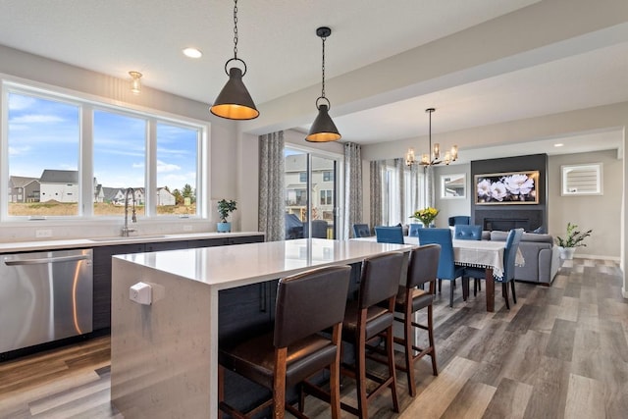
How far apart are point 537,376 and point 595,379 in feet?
1.28

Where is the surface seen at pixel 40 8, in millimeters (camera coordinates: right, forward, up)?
(-2052, 2445, 1510)

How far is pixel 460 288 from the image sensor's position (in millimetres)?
5223

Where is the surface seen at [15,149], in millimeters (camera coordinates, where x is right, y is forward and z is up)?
(-2924, 3188, 586)

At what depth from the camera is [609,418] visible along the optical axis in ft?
6.31

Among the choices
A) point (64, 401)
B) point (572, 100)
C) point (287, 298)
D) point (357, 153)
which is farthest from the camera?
point (357, 153)

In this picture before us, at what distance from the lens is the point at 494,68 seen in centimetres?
271

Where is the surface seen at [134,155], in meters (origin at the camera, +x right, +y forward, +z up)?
(-2.23, 4.05, 0.67)

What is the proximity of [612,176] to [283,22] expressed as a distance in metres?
9.58

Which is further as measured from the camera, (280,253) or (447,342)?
(447,342)

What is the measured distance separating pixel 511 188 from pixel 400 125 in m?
5.15

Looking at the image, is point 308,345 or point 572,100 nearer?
point 308,345

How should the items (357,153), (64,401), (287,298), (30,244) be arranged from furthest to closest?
(357,153)
(30,244)
(64,401)
(287,298)

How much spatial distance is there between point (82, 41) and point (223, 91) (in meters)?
1.87

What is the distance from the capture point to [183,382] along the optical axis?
4.76 feet

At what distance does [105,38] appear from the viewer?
287cm

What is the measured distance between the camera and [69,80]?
3.40 metres

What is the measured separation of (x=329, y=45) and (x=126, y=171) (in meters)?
2.82

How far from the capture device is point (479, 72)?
2.78 metres

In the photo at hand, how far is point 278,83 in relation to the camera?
12.8ft

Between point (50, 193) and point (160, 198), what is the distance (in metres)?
1.14

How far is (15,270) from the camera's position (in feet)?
8.78

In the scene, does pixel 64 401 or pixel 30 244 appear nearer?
pixel 64 401
